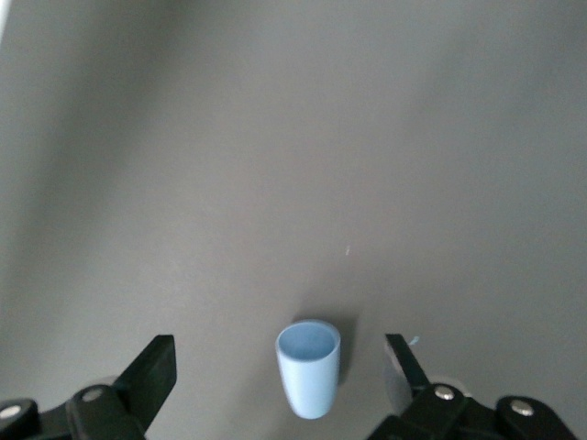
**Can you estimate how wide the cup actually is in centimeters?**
7.5

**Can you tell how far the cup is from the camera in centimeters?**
41.6

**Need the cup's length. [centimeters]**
12.9

